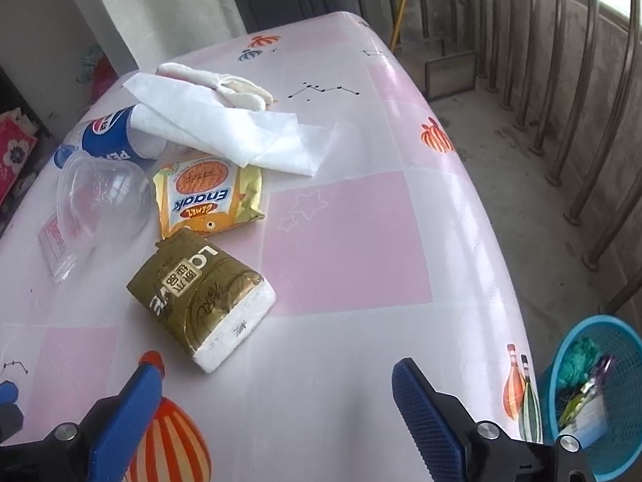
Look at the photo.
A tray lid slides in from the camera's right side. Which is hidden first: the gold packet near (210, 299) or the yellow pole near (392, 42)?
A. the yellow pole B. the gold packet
A
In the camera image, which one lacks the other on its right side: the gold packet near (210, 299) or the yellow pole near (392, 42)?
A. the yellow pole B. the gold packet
A
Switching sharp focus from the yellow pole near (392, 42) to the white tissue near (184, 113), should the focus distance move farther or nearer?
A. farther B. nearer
B
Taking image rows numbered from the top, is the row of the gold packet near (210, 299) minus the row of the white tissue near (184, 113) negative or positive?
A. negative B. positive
B
